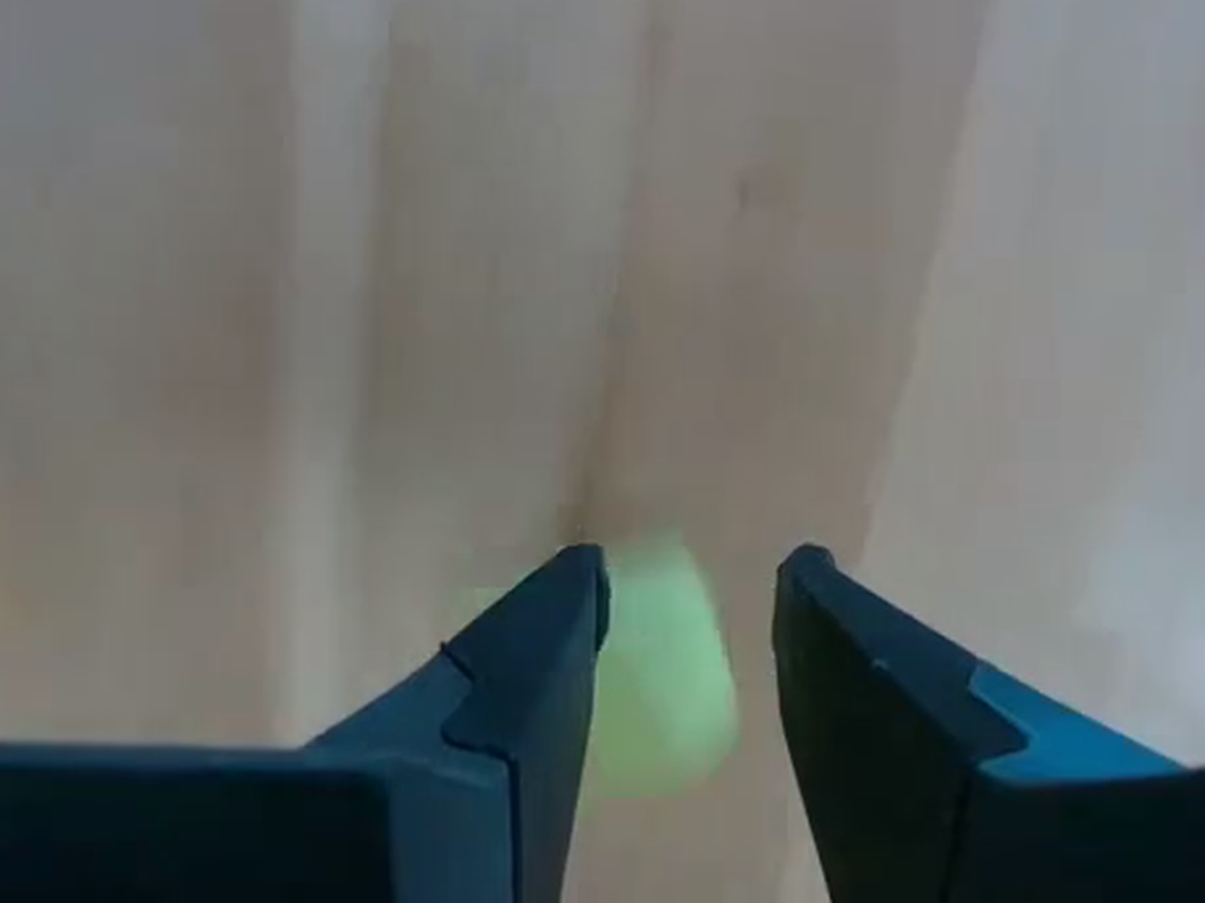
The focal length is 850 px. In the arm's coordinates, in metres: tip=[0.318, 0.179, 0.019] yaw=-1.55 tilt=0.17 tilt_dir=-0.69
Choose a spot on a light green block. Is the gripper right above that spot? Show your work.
Light green block: at (662, 668)
Where the gripper would land: (649, 522)
Gap right in the image ≈ 0.002 m
Gap up in the image ≈ -0.027 m
Image right, in the arm's axes = (cos(yaw), sin(yaw)) = (cos(-1.55), sin(-1.55)) = (0.021, -1.000)
Image up, in the arm's axes = (-sin(yaw), cos(yaw)) = (1.000, 0.021)
Move = gap right × image right + gap up × image up = 0.002 × (0.021, -1.000) + (-0.027) × (1.000, 0.021) = (-0.027, -0.003) m
New position = tip + move = (0.318, 0.179) + (-0.027, -0.003) = (0.291, 0.176) m
Length of the move = √((-0.027)² + (-0.003)²) = 0.027 m
Lined up (within 0.02 m)? 0.027 ≥ 0.02, so no
